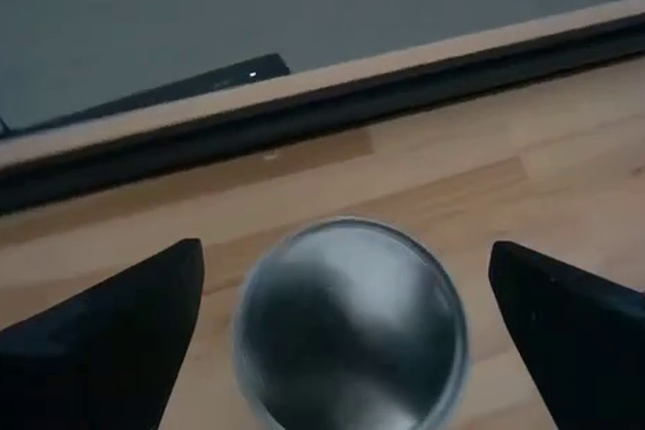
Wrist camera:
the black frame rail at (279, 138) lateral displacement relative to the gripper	3 centimetres left
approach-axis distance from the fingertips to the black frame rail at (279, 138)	14 centimetres
